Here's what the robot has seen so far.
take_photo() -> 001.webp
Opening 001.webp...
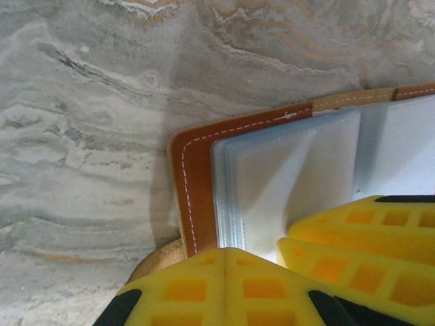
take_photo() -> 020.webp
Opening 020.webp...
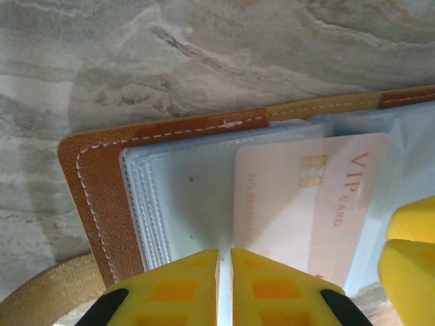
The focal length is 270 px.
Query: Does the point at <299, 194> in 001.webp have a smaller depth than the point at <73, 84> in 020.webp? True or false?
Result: False.
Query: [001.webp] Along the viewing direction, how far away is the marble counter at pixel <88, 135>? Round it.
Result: 3 in.
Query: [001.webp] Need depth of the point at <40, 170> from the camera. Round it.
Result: 3 in.
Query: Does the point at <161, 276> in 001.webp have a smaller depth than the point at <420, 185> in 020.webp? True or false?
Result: True.
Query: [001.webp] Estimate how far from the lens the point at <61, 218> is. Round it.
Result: 3 in.
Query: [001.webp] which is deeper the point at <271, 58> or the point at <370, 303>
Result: The point at <271, 58>.
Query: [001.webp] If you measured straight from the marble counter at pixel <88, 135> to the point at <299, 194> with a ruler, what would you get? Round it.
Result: 3 in.
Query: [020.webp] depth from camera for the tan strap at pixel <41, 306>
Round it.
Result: 3 in.
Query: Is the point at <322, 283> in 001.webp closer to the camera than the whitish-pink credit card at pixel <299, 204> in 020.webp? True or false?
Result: True.
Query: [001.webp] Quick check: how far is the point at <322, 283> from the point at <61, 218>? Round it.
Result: 3 in.
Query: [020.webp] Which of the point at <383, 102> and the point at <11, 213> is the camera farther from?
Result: The point at <383, 102>.
